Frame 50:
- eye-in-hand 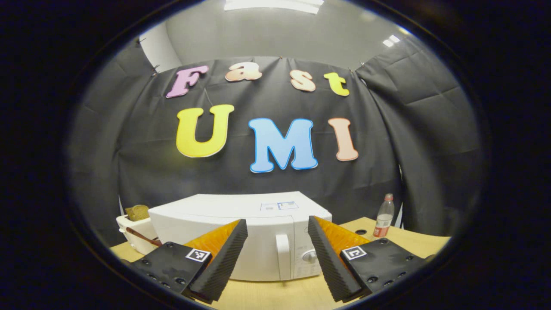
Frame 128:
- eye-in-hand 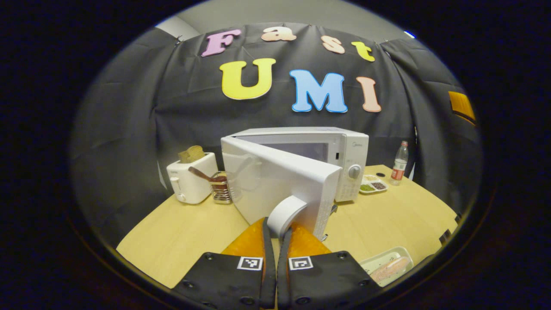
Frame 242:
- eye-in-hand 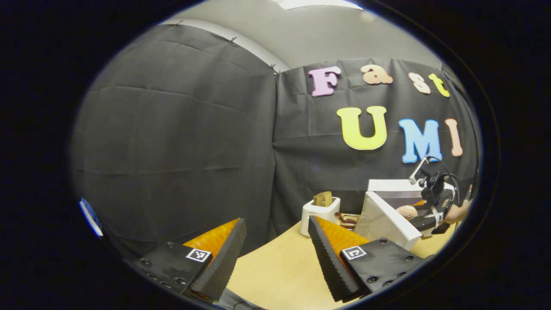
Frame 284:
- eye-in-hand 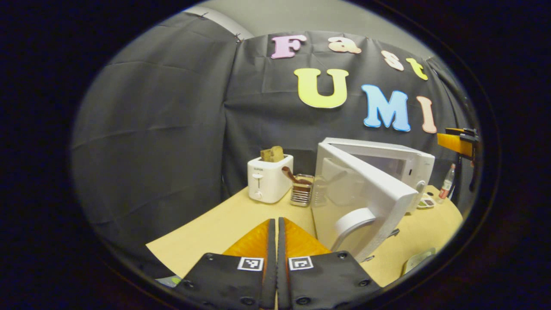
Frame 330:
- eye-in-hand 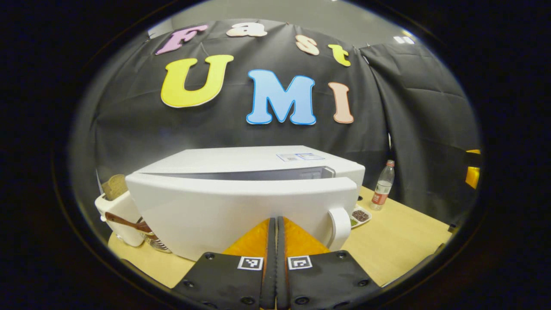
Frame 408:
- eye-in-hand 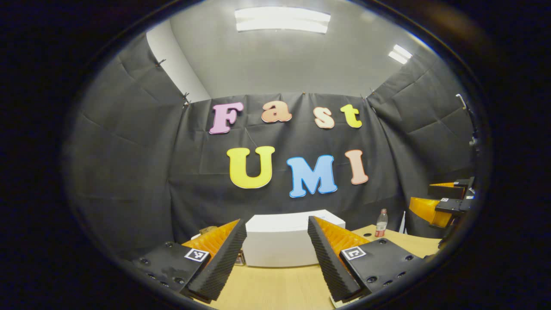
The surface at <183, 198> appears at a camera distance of 81 cm.
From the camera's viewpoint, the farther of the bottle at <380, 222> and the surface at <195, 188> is the surface at <195, 188>.
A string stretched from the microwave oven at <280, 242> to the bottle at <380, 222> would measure 57 cm.
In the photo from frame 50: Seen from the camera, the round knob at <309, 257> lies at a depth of 22 cm.
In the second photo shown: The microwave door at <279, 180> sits 16 cm from the camera.
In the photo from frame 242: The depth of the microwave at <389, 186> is 41 cm.
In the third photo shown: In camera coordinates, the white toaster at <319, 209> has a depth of 50 cm.
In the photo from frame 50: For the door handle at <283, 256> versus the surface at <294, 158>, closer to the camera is the door handle at <283, 256>.
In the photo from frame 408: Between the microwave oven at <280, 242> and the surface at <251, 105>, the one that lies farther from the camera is the surface at <251, 105>.
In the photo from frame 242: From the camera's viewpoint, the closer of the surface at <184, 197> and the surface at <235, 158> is the surface at <184, 197>.
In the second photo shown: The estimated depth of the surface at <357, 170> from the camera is 37 cm.
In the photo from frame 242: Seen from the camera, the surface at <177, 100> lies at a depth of 51 cm.
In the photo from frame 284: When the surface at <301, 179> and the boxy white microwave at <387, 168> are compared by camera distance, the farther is the surface at <301, 179>.
